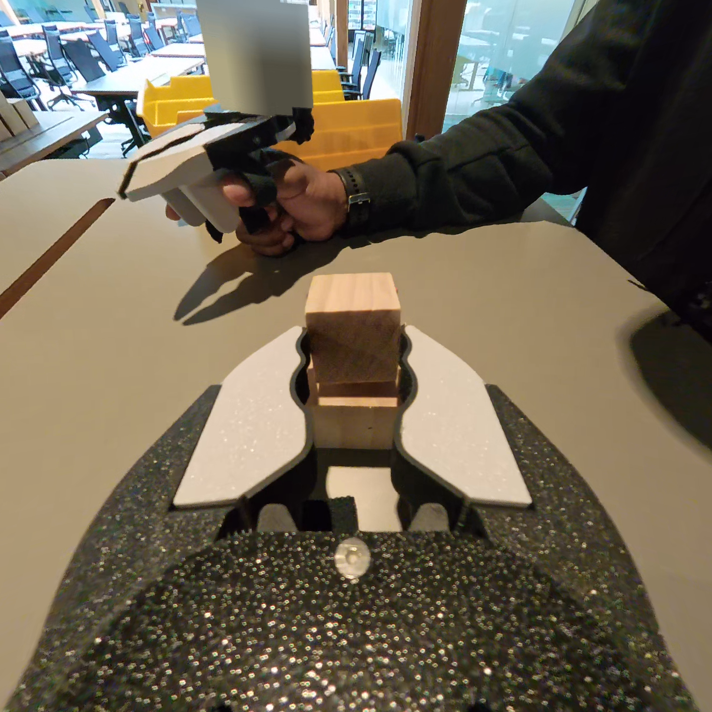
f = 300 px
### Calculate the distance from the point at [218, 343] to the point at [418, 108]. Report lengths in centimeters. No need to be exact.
166 centimeters

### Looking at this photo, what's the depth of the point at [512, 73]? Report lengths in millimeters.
3062 millimeters

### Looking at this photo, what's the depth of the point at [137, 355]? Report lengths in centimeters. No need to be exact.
22 centimeters

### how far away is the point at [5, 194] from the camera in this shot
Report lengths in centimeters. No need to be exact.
39 centimeters

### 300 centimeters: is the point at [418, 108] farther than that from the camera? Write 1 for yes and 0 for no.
0

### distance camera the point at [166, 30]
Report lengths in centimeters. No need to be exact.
479 centimeters

